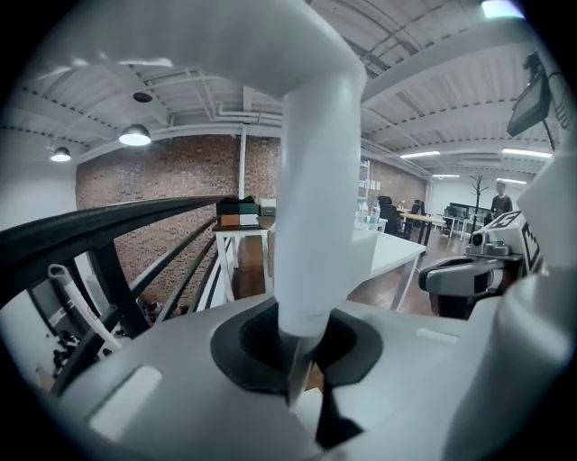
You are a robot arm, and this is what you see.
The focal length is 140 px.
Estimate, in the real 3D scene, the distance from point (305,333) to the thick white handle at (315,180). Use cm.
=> About 8.1 cm
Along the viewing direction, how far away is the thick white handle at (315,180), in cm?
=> About 5.3 cm
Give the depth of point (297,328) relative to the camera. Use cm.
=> About 6.6 cm
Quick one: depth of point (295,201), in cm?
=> About 5.7 cm
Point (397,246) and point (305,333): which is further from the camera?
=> Point (397,246)
